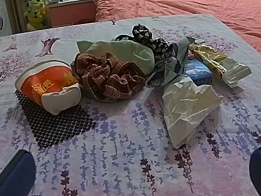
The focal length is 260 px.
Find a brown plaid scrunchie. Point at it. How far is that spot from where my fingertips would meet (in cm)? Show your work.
Where the fingertips would meet: at (144, 150), depth ≈ 13.1 cm
Brown plaid scrunchie: at (112, 81), depth ≈ 34.3 cm
Ahead = object depth - fingertip depth = 34.3 - 13.1 = 21.2 cm
Right of the fingertips ≈ -4.3 cm
Down from the fingertips ≈ -3.7 cm
Total distance = √(ahead² + right² + down²) = √(21.2² + (-4.3)² + (-3.7)²) = 21.9 cm
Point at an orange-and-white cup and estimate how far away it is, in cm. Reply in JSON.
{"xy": [50, 90], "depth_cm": 34.2}
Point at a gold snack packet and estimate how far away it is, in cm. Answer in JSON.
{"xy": [219, 61], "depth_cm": 40.4}
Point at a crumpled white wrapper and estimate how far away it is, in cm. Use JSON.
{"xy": [189, 108], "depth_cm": 30.1}
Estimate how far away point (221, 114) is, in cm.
33.2
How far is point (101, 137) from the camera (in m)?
0.305
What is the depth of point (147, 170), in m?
0.261
